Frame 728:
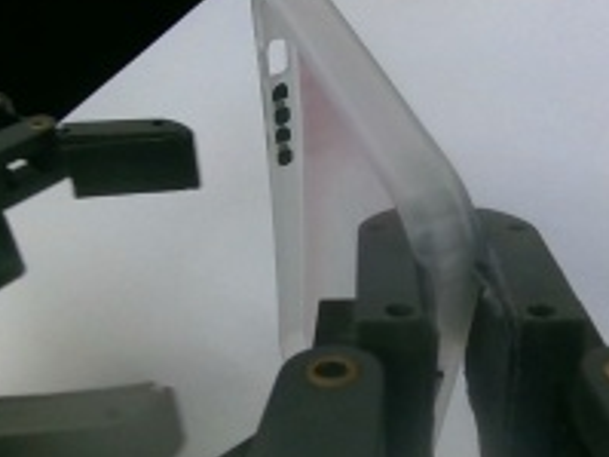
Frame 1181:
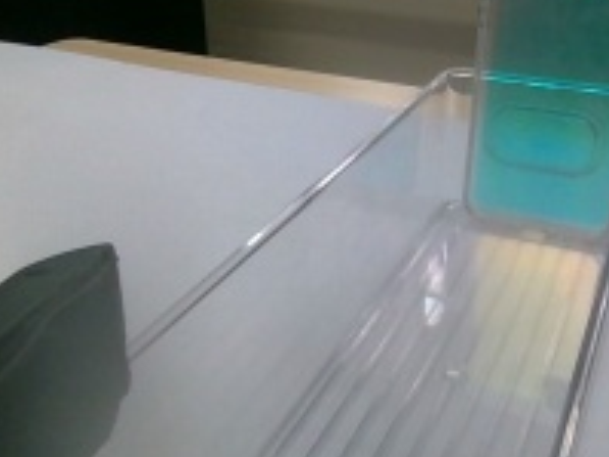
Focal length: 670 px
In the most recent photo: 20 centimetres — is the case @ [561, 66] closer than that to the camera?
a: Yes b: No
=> b
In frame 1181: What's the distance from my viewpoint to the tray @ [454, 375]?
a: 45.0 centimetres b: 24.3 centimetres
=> b
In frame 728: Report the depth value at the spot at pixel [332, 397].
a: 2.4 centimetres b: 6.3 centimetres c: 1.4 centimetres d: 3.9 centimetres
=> b
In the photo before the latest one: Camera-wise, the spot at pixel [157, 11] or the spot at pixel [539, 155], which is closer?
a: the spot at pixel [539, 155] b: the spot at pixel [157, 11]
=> a
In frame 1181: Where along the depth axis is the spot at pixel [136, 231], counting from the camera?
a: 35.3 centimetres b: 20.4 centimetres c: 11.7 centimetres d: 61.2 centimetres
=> a
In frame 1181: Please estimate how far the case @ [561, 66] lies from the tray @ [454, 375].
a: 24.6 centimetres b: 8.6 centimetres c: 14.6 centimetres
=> c
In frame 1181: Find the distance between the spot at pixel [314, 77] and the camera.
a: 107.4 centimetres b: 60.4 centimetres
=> b
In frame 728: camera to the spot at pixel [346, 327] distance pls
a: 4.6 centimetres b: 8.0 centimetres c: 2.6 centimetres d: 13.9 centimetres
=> b
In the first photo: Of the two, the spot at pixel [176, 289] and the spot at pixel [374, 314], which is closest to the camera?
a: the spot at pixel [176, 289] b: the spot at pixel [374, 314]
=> b
